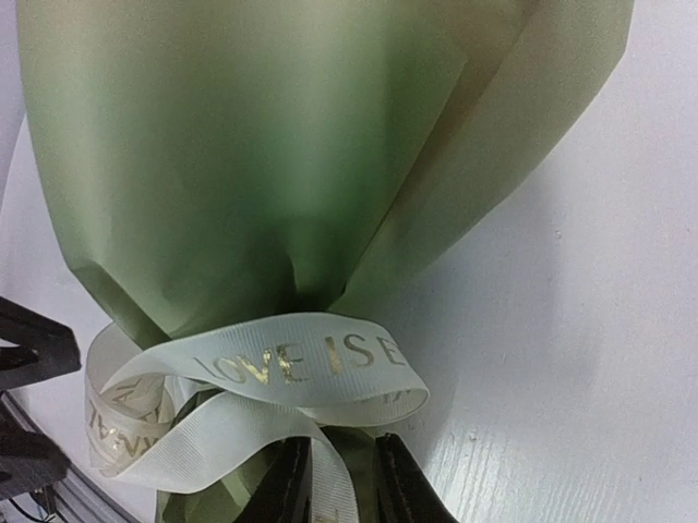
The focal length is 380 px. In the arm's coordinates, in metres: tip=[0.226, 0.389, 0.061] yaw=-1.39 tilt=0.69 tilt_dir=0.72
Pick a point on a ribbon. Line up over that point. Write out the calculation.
Ribbon: pixel (295, 360)
Where the gripper would land: (406, 397)
Error right in the image ≈ -0.004 m
Error up in the image ≈ 0.028 m
Image right, in the arm's axes = (cos(yaw), sin(yaw)) = (cos(-1.39), sin(-1.39)) = (0.180, -0.984)
Image up, in the arm's axes = (-sin(yaw), cos(yaw)) = (0.984, 0.180)
Move = error right * image right + error up * image up = -0.004 * (0.180, -0.984) + 0.028 * (0.984, 0.180) = (0.027, 0.009) m
Goal = tip + move = (0.226, 0.389) + (0.027, 0.009) = (0.253, 0.398) m
Distance to move = sqrt(0.027^2 + 0.009^2) = 0.028 m
Lined up before moving (within 0.02 m)? 0.028 >= 0.02, so no
